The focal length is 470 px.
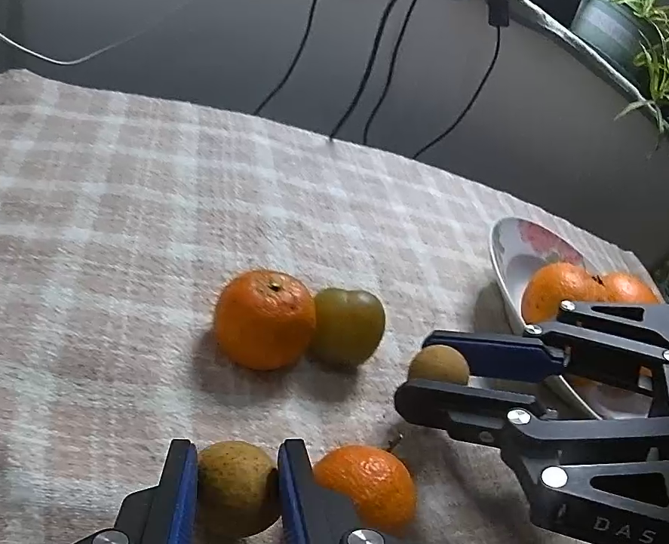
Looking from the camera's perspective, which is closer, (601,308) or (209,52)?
(601,308)

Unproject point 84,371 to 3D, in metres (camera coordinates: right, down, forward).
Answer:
(-0.085, 0.033, 0.139)

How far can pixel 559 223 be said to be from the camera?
47.9cm

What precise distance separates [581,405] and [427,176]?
0.238m

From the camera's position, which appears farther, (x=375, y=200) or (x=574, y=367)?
(x=375, y=200)

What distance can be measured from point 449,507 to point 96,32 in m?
0.475

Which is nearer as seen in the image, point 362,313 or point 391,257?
point 362,313

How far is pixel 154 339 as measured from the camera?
163 millimetres

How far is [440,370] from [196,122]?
22.5cm

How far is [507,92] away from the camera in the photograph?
1.701ft

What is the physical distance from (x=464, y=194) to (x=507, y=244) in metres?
0.109

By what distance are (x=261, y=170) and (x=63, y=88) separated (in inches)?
6.15

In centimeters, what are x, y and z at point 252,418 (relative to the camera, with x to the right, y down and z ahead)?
(-2.9, 5.2, 15.8)

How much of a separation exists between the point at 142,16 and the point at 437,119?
0.344 m

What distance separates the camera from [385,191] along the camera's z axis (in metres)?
0.329

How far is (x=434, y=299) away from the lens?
26.2 centimetres

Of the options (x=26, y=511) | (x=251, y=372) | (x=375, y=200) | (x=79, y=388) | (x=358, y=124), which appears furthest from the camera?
(x=358, y=124)

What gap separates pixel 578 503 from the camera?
10.4 cm

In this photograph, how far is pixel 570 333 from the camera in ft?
0.572

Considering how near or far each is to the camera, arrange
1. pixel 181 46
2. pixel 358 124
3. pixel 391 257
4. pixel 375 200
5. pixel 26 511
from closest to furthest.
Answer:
pixel 26 511, pixel 391 257, pixel 375 200, pixel 181 46, pixel 358 124

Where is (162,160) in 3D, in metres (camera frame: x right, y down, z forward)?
(-0.095, -0.066, 0.248)

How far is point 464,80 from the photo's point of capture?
500mm

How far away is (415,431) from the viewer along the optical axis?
7.35 inches
